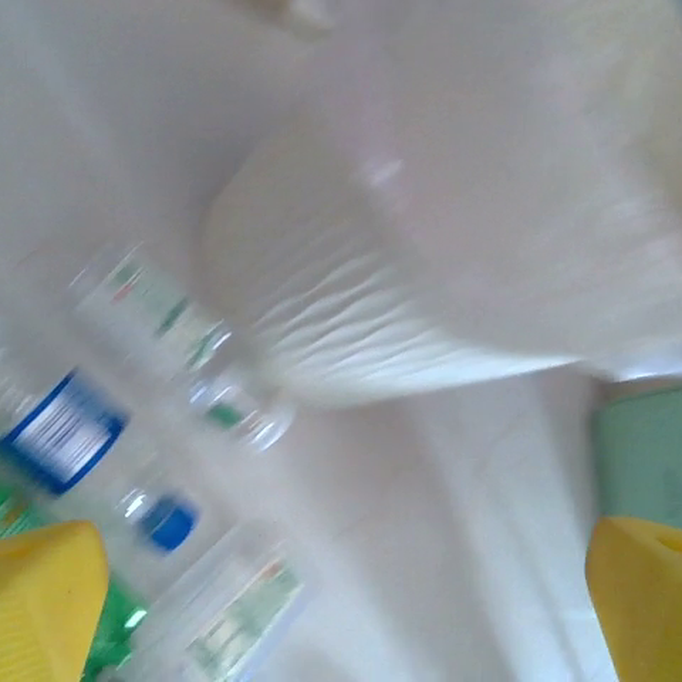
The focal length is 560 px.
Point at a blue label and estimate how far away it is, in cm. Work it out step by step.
Location: (68, 432)
Opposite edges: (35, 407), (94, 465)
Span in the image = √((94 − 35)² + (465 − 407)²) = 83 px
True span ≈ 4.0 cm
Depth = focal length × true span / span in the image = 560 × 4.0 / 83 = 27.0 cm
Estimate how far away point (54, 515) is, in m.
0.285
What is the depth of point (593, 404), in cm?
75.0
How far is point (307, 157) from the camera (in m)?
0.297
